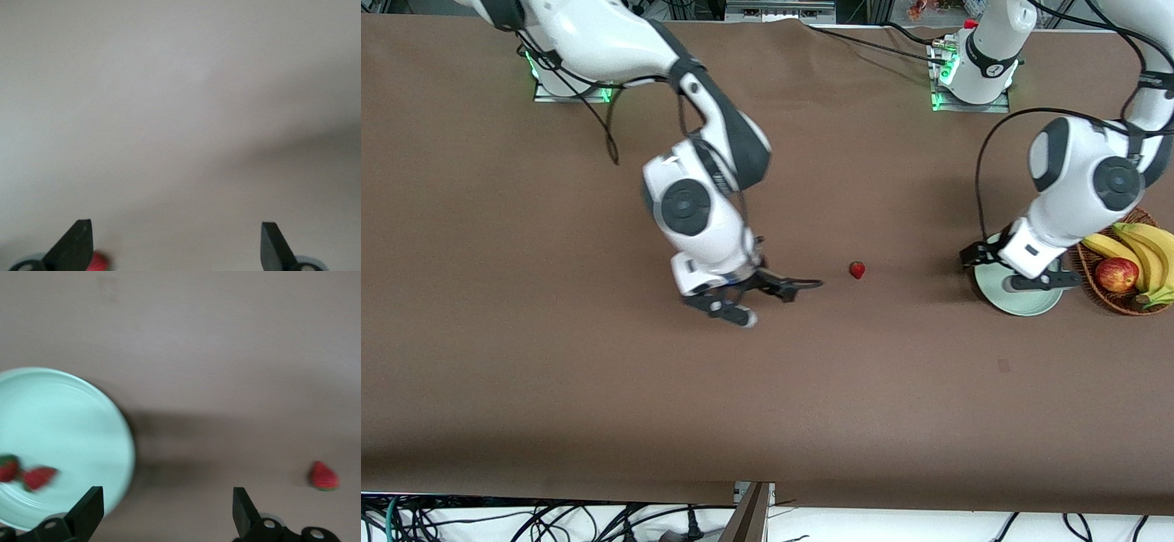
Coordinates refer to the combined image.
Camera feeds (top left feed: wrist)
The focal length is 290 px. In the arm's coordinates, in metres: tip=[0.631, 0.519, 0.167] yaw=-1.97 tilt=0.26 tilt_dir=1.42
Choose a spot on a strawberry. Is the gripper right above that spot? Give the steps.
Strawberry: at (98, 267)
Going straight down, the gripper lands at: (224, 148)
Gap right in the picture ≈ -0.177 m
Gap up in the picture ≈ -0.180 m
Picture right, in the arm's axes = (cos(yaw), sin(yaw)) = (cos(-1.97), sin(-1.97)) = (-0.389, -0.921)
Picture up, in the arm's axes = (-sin(yaw), cos(yaw)) = (0.921, -0.389)
Move = gap right × picture right + gap up × picture up = -0.177 × (-0.389, -0.921) + (-0.180) × (0.921, -0.389) = (-0.097, 0.233) m
Goal = tip + move = (0.631, 0.519) + (-0.097, 0.233) = (0.534, 0.752) m
Distance to move = √((-0.097)² + 0.233²) = 0.252 m
Lined up (within 0.02 m)? 0.252 ≥ 0.02, so no
